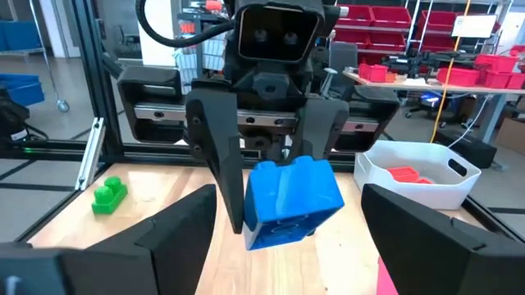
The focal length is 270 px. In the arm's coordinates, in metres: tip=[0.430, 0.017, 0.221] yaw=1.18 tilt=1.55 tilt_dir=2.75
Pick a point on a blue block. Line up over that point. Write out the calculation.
Blue block: at (292, 199)
Where the gripper would land: (288, 194)
Offset right in the picture ≈ -0.001 m
Offset up in the picture ≈ -0.014 m
Picture right, in the arm's axes = (cos(yaw), sin(yaw)) = (cos(1.18), sin(1.18)) = (0.381, 0.925)
Picture up, in the arm's axes = (-sin(yaw), cos(yaw)) = (-0.925, 0.381)
Move = offset right × picture right + offset up × picture up = -0.001 × (0.381, 0.925) + (-0.014) × (-0.925, 0.381) = (0.013, -0.006) m
Target = tip + move = (0.430, 0.017) + (0.013, -0.006) = (0.443, 0.011) m
Distance to move = √(0.013² + (-0.006)²) = 0.014 m
Lined up before moving (within 0.02 m)? 0.014 < 0.02, so yes
